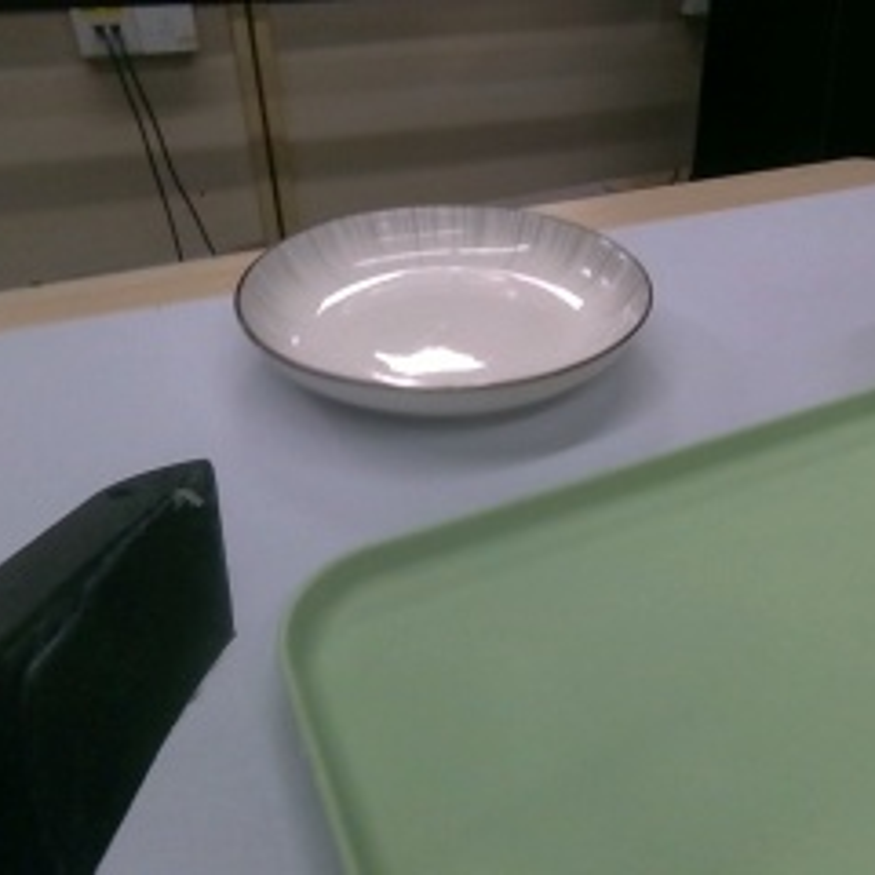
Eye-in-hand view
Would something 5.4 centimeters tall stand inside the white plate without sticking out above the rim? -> no
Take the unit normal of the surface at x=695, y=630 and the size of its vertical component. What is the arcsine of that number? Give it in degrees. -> approx. 89°
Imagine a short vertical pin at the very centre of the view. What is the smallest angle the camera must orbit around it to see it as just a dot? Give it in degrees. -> approx. 53°
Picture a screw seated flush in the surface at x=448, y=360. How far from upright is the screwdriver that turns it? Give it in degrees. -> approx. 1°
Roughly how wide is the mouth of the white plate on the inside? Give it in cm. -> approx. 17.0 centimeters
